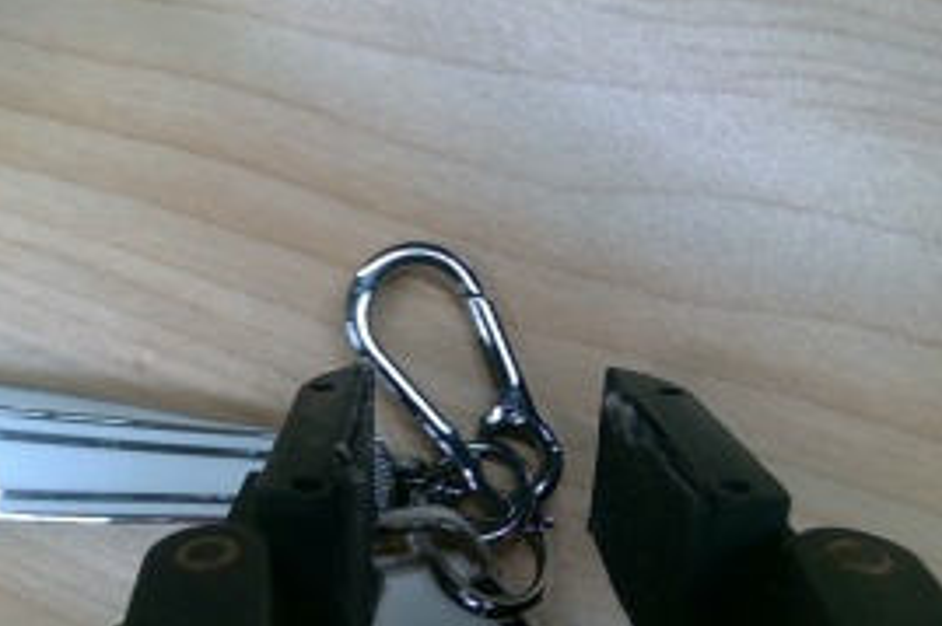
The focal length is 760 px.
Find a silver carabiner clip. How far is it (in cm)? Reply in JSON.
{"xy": [513, 421], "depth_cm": 12.0}
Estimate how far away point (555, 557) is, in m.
0.125
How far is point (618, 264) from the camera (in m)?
0.120
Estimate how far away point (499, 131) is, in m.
0.118
